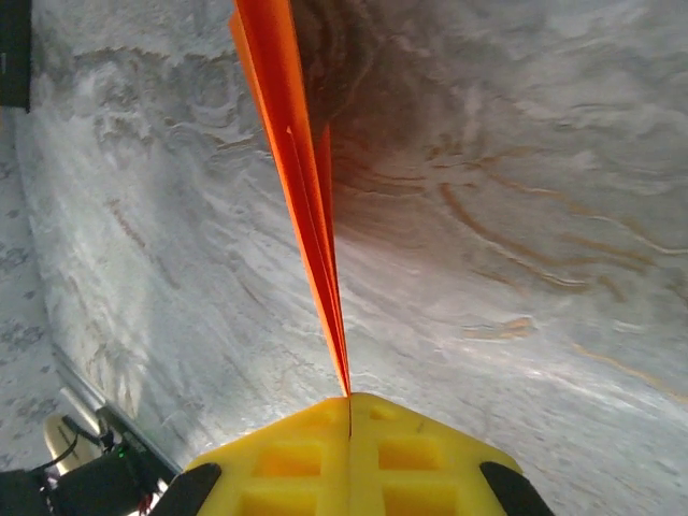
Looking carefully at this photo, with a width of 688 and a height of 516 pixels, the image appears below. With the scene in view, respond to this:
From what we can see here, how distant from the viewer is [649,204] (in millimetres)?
101

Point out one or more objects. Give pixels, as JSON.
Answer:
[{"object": "paper", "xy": [301, 183]}]

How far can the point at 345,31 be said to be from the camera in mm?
152

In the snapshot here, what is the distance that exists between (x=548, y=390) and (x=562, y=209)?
0.180 feet

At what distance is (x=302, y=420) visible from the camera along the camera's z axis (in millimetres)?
78

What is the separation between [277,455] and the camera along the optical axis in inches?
2.80

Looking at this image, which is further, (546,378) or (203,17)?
(203,17)

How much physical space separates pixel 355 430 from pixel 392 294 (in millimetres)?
90

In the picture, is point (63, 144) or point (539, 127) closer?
point (539, 127)

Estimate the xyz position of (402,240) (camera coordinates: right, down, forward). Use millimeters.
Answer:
(21, -7, 152)

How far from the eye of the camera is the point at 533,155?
0.382ft

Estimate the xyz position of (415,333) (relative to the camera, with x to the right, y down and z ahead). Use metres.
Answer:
(0.026, 0.028, 0.156)

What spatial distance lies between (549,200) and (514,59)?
0.132 feet

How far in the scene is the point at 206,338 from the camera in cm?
27.2

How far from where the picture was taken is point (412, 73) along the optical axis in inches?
5.40

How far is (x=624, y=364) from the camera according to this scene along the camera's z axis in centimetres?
11.1

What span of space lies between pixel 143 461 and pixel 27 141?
15.49 inches

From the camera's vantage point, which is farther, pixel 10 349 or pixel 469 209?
pixel 10 349
